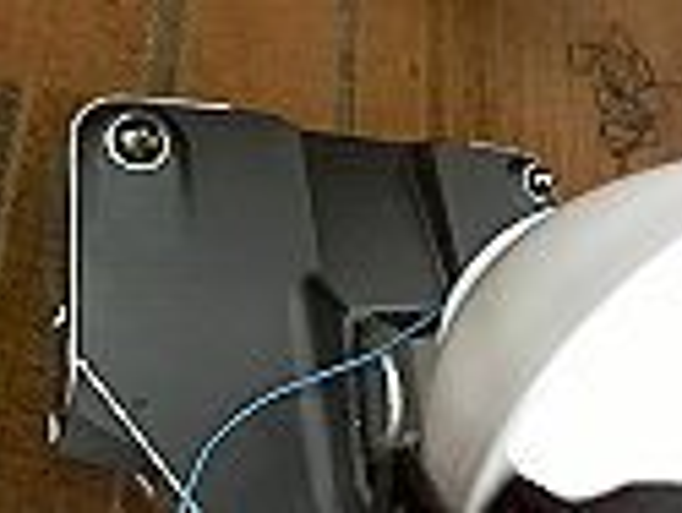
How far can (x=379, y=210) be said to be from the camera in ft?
1.947

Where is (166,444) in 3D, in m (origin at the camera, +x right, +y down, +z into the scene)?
(-0.141, 0.152, 0.404)

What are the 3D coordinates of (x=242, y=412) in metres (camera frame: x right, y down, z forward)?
(-0.083, 0.133, 0.424)

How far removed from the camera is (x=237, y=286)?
462mm

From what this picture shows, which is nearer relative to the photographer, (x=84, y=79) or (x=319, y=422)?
(x=319, y=422)

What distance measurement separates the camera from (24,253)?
64.4cm

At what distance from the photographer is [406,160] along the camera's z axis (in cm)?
63.6

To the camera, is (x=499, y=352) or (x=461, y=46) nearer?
(x=499, y=352)

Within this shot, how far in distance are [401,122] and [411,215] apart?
17.47 inches

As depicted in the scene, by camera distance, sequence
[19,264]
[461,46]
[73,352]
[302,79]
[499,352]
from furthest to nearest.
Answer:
[461,46]
[302,79]
[19,264]
[73,352]
[499,352]

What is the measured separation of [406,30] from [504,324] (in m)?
1.053

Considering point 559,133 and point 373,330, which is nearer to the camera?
point 373,330

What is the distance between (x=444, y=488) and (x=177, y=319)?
358 millimetres

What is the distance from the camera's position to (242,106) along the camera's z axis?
836 mm

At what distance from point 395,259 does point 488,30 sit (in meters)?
0.852

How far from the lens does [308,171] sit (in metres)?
0.551

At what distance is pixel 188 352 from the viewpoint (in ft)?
1.414

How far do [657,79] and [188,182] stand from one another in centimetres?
153.5

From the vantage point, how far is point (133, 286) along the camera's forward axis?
17.02 inches

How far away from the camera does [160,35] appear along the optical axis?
0.787 m

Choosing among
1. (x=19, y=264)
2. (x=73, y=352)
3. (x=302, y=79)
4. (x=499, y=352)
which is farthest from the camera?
(x=302, y=79)

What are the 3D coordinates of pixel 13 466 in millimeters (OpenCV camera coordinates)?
(-390, 251, 601)

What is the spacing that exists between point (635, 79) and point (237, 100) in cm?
119.4
